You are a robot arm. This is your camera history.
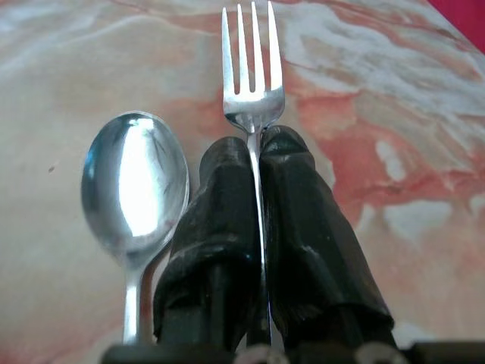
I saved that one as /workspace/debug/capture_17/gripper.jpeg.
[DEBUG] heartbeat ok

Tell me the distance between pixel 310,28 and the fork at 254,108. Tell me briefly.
Best guess: 124 mm.
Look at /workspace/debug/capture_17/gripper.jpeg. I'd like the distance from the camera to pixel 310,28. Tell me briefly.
Around 214 mm.
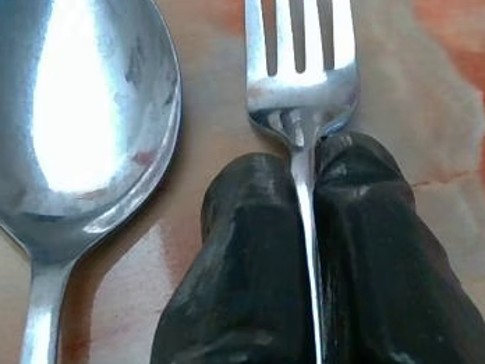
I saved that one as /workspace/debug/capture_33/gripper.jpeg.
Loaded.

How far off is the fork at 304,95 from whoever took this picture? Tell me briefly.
Estimated at 120 mm.
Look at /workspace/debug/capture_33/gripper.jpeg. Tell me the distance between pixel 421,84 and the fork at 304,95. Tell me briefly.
Close to 31 mm.
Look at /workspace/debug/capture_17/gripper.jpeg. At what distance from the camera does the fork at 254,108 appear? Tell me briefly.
127 mm or so.
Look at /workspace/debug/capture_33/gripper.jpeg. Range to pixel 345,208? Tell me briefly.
79 mm from the camera.
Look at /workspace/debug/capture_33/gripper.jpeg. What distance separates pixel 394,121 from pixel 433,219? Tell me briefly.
It comes to 25 mm.
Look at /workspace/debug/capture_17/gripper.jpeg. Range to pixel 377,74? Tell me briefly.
About 193 mm.
